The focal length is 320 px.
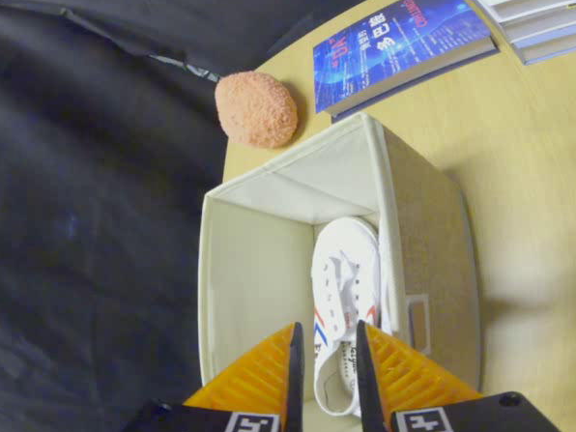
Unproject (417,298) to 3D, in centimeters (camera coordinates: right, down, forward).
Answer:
(6.7, 5.1, 15.3)

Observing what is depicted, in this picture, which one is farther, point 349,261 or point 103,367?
point 103,367

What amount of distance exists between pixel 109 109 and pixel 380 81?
2.007 feet

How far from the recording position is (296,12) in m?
0.603

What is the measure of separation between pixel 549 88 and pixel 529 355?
30.9cm

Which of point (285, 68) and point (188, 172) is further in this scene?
point (188, 172)

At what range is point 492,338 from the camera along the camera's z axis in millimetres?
232

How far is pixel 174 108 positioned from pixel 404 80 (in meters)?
0.591

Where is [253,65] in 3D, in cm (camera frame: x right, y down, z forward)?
(-10.6, -46.8, 77.3)

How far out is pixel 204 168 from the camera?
2.501ft

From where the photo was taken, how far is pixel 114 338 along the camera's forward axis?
0.565 m

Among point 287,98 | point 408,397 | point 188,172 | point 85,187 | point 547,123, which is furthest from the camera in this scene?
point 188,172

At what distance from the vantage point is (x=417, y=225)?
17.5 cm

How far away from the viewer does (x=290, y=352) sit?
11.6 centimetres

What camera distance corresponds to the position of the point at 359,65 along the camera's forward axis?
1.259 ft

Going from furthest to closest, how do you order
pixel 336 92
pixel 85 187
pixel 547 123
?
1. pixel 85 187
2. pixel 336 92
3. pixel 547 123

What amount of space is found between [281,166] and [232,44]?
0.666m

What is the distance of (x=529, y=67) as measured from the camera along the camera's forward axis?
0.234m

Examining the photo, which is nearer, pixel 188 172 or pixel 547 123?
pixel 547 123

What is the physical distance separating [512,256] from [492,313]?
0.065m

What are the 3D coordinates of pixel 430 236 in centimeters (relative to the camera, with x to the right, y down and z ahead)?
(9.0, 1.5, 18.7)

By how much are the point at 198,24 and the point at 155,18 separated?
0.120 metres

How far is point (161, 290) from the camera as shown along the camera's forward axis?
66.4cm
